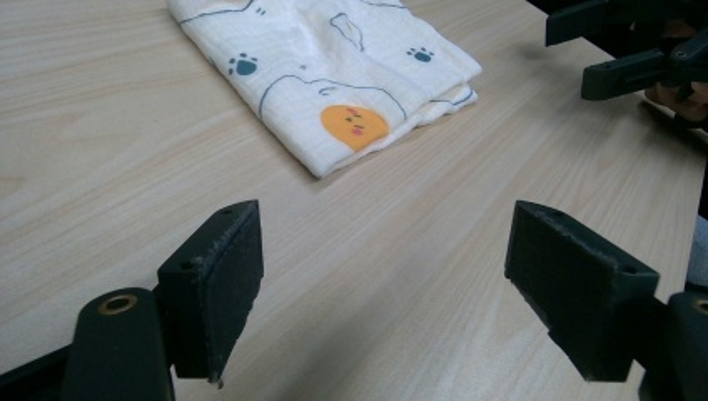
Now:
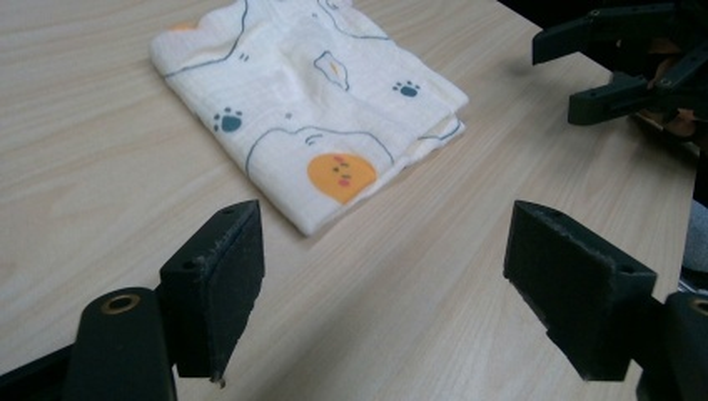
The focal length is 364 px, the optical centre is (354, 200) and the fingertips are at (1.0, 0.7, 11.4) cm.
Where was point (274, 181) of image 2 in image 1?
[287, 122]
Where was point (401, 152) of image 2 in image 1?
[414, 110]
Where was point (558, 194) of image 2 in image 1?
[568, 167]
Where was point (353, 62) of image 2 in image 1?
[368, 26]
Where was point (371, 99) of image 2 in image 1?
[385, 61]
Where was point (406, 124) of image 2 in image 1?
[420, 85]
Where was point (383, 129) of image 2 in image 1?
[397, 86]
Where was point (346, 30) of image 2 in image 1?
out of view
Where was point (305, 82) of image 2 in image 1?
[320, 39]
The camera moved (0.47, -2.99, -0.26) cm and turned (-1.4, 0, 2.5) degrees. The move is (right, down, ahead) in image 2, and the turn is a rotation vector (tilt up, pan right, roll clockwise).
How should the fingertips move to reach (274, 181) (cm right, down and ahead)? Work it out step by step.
In image 1: (287, 122)
Lens distortion: small
With the camera's turn undone = (287, 122) rotated by (1.4, 0, -2.5) degrees = (283, 116)
Parallax in y = 116 − 181 = -65 px
Pixels from centre = 116 − 200 = -84 px
Depth = (focal length × move down − pixels from centre × move ahead) / parallax = (364 × (-2.99) − (-84) × (-0.26)) / (-65) = (-1088.36 − 21.84) / (-65) = -1110.2 / (-65) = 17.1 cm
Right of the camera = (x − centre x) × depth / focal length = (274 − 354) × 17.1 / 364 = -3.8 cm
Down from the camera = (y − centre y) × depth / focal length = (181 − 200) × 17.1 / 364 = -0.9 cm
Offset = (right, down, depth) − fingertips = (-3.8, -0.9, 17.1) − (1.0, 0.7, 11.4) = (-4.8, -1.6, 5.7) cm
If I closed now, would that point be between the fingertips? no
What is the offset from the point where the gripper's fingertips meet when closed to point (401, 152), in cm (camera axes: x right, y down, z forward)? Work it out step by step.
In image 1: (414, 110)
Lens distortion: small
With the camera's turn undone = (414, 110) rotated by (1.4, 0, -2.5) degrees = (410, 98)
Parallax in y = 98 − 152 = -54 px
Pixels from centre = 98 − 200 = -102 px
Depth = (focal length × move down − pixels from centre × move ahead) / parallax = (364 × (-2.99) − (-102) × (-0.26)) / (-54) = (-1088.36 − 26.52) / (-54) = -1114.88 / (-54) = 20.6 cm
Right of the camera = (x − centre x) × depth / focal length = (401 − 354) × 20.6 / 364 = 2.7 cm
Down from the camera = (y − centre y) × depth / focal length = (152 − 200) × 20.6 / 364 = -2.7 cm
Offset = (right, down, depth) − fingertips = (2.7, -2.7, 20.6) − (1.0, 0.7, 11.4) = (1.7, -3.4, 9.2) cm
If I closed now, would that point be between the fingertips? no
